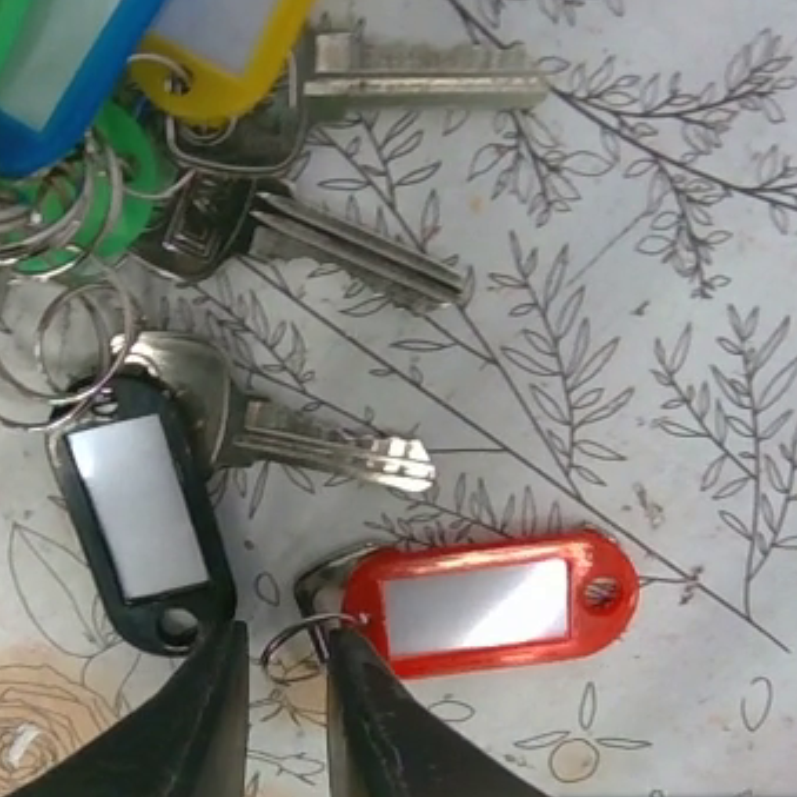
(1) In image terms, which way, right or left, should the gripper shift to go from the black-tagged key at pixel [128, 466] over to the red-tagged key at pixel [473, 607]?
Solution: right
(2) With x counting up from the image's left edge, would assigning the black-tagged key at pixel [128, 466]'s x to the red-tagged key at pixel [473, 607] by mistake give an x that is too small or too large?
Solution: too small
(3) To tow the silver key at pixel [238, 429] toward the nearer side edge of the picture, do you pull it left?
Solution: yes
